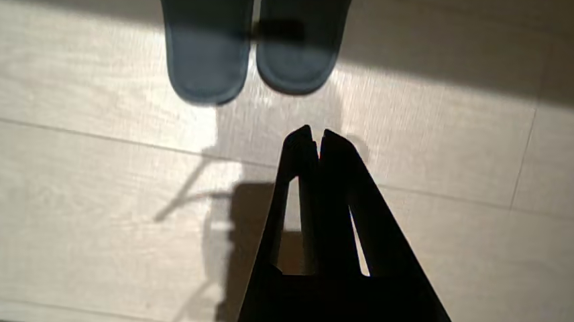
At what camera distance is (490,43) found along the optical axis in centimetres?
46.0

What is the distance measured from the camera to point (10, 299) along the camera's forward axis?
0.47 metres

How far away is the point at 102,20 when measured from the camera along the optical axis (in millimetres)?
431

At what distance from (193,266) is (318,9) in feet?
0.99

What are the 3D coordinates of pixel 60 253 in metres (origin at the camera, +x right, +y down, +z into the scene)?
(-0.245, 0.100, 0.464)

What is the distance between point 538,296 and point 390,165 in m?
0.24

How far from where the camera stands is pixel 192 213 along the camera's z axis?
467 mm

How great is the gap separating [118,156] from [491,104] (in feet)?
1.33

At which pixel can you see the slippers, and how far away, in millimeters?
[293,19], 416 millimeters

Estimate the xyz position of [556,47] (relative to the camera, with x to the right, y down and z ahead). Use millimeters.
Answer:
(292, -124, 465)

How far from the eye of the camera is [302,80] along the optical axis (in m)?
0.42

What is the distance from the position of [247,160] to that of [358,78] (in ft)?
0.48

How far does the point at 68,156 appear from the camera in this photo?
0.45 m

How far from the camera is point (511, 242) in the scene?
19.52 inches

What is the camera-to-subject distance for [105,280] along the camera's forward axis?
0.47 m
